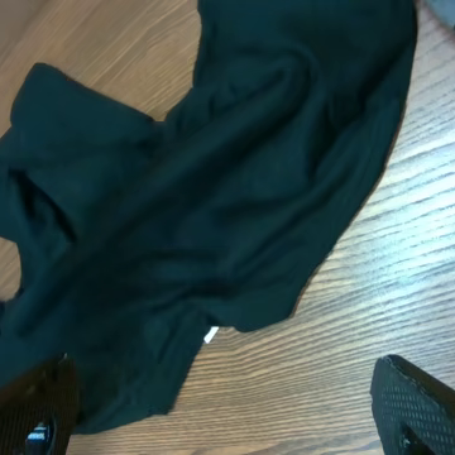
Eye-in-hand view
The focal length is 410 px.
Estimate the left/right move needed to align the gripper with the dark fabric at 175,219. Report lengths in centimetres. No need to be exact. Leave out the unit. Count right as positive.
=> -4
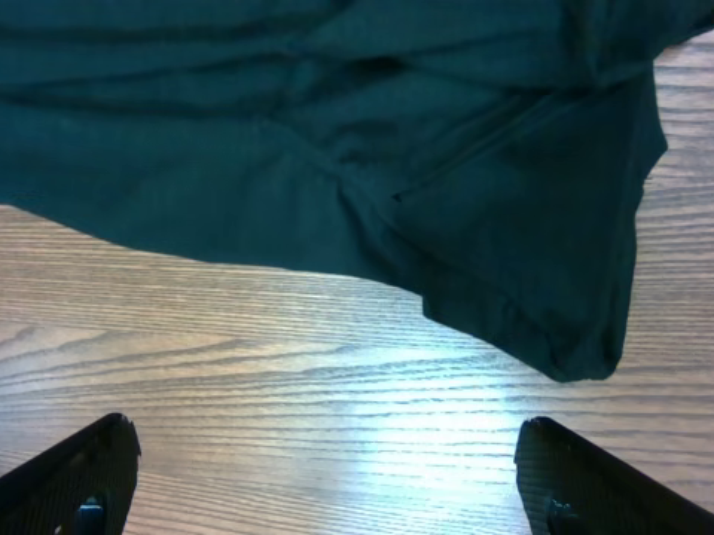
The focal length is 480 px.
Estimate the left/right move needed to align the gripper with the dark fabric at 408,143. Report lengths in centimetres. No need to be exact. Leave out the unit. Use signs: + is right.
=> 4
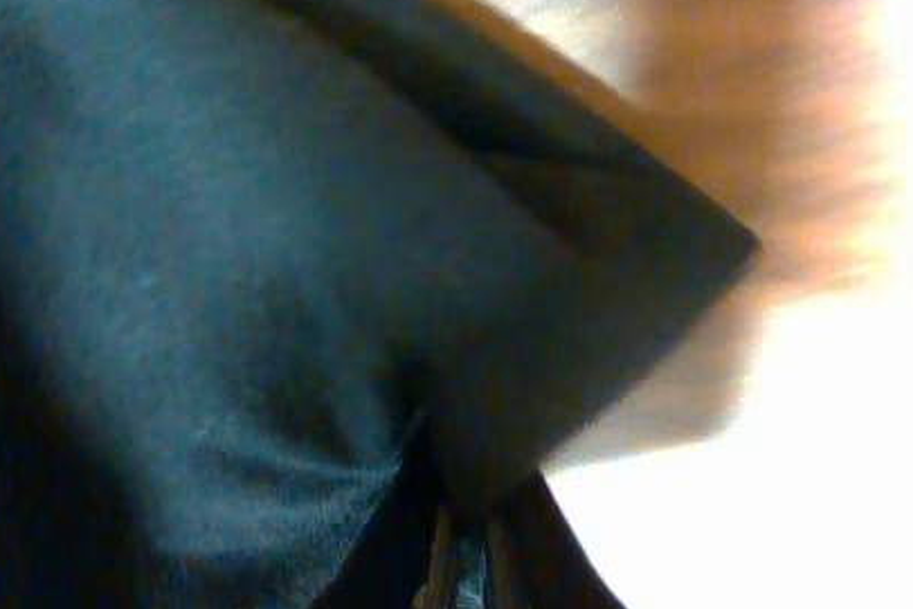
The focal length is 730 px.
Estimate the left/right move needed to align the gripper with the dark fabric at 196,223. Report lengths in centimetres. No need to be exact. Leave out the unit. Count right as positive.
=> -3
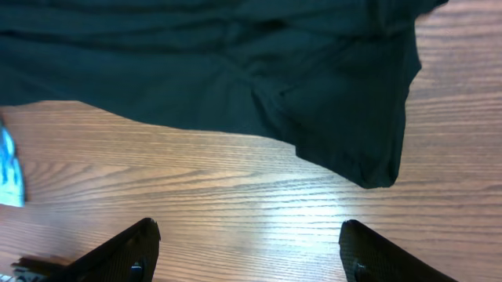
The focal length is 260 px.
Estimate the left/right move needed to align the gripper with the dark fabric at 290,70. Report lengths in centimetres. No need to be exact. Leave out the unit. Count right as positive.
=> 4
